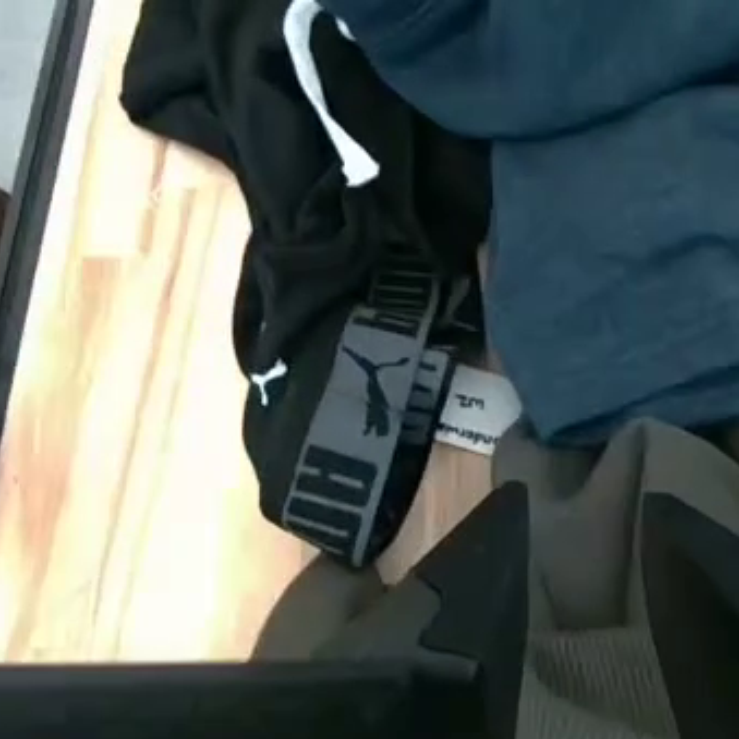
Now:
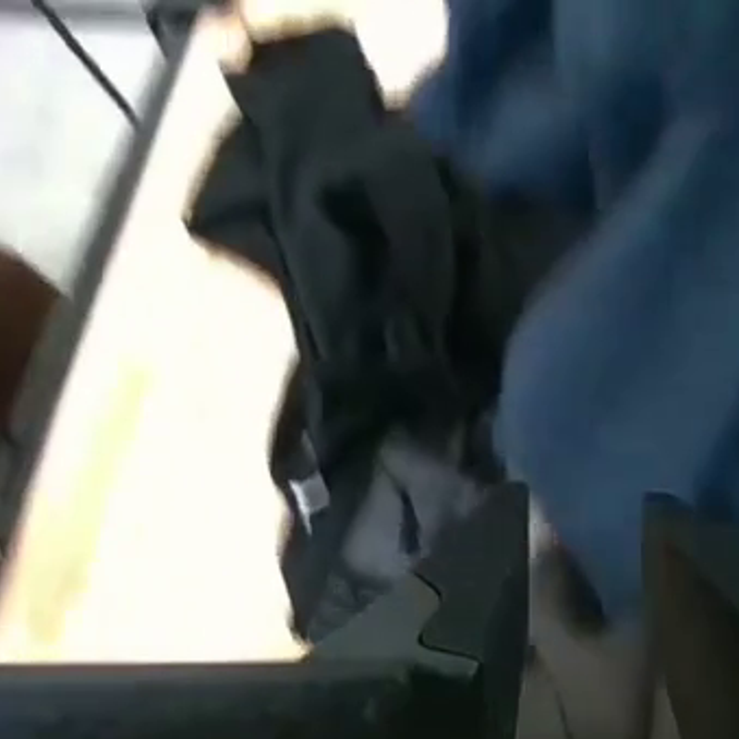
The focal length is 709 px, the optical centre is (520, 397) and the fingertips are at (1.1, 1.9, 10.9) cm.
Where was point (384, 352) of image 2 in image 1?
[343, 230]
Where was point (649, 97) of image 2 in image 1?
out of view
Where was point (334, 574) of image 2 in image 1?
[304, 462]
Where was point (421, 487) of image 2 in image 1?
[388, 364]
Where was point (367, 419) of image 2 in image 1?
[327, 300]
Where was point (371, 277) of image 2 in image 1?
[321, 145]
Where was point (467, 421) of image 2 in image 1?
[435, 296]
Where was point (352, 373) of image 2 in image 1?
[308, 252]
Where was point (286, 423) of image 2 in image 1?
[244, 307]
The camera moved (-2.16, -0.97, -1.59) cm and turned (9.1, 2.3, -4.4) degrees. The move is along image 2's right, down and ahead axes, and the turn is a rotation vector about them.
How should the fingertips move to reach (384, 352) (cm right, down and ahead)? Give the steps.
Same point in image 1: (343, 230)
Lens distortion: small
Without the rotation = (343, 230) rotated by (-9.1, -2.3, 4.4) degrees = (326, 330)
Disparity in x = 326 - 384 = -58 px
Pixels from centre = 326 - 520 = -194 px
Depth = (focal length · move right - pixels from centre · move ahead) / disparity = (709 · (-2.16) - (-194) · (-1.59)) / (-58) = (-1531.44 - 308.46) / (-58) = -1839.9 / (-58) = 31.7 cm
Right of the camera = (x - centre x) · depth / focal length = (384 - 520) · 31.7 / 709 = -6.1 cm
Down from the camera = (y - centre y) · depth / focal length = (352 - 397) · 31.7 / 709 = -2.0 cm
Offset = (right, down, depth) - fingertips = (-6.1, -2.0, 31.7) - (1.1, 1.9, 10.9) = (-7.2, -3.9, 20.8) cm
Would closing now pinch that exact spot? no
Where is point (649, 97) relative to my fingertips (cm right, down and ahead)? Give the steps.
Same point in image 1: out of view, so can't triangulate
Depth by eye ≈ 15.2 cm
Right of the camera = (x - centre x) · depth / focal length = (649 - 520) · 15.2 / 709 = 2.8 cm
Down from the camera = (y - centre y) · depth / focal length = (97 - 397) · 15.2 / 709 = -6.4 cm
Offset = (right, down, depth) - fingertips = (2.8, -6.4, 15.2) - (1.1, 1.9, 10.9) = (1.7, -8.3, 4.3) cm
Would closing now pinch that exact spot? no
